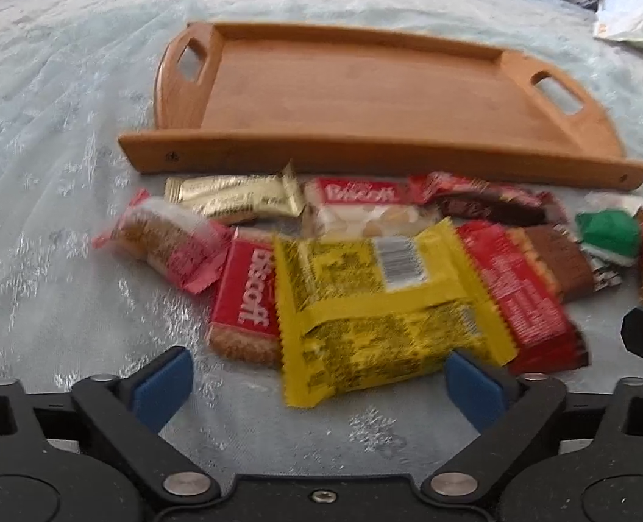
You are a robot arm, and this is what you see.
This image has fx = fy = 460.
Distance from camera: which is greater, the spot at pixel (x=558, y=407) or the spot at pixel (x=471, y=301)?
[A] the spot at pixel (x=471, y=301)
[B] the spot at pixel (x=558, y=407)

A

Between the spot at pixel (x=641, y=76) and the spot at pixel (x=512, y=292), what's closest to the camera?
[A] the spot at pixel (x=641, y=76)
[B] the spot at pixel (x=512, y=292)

B

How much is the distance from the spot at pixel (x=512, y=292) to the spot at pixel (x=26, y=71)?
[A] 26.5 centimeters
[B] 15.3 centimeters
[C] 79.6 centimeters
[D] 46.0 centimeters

D

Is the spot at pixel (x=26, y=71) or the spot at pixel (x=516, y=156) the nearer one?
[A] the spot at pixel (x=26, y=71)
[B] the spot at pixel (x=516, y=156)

B

